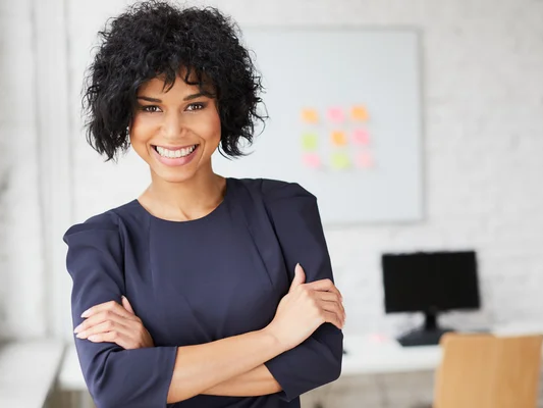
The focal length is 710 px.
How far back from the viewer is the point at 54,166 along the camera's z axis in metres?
3.54

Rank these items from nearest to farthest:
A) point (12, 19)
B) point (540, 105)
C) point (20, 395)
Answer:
point (20, 395) → point (12, 19) → point (540, 105)

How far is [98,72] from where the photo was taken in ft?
4.08

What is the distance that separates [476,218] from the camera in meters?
3.94

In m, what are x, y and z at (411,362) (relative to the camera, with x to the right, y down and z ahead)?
(0.65, 0.73, 3.29)

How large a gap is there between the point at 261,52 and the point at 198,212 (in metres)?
2.49

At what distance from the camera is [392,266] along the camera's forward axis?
3751mm

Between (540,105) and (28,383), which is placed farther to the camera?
(540,105)

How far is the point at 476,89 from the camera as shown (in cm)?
392

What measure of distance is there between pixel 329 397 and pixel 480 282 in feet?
3.45

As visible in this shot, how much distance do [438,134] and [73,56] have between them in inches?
77.4

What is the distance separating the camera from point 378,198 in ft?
12.6

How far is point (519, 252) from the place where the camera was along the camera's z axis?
400 centimetres

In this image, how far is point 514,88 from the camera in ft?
13.0

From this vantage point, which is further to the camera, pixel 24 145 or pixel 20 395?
pixel 24 145

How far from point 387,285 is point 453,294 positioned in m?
0.37

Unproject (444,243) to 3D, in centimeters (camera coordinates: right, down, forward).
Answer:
(96, 22, 393)

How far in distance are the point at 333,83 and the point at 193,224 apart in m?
2.58

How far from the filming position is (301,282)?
4.28ft

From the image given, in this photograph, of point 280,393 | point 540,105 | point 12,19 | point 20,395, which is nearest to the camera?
point 280,393

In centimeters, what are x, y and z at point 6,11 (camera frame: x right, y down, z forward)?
(-125, -90, 335)

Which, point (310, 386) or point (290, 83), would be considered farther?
point (290, 83)

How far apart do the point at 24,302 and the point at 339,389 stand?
1.71m
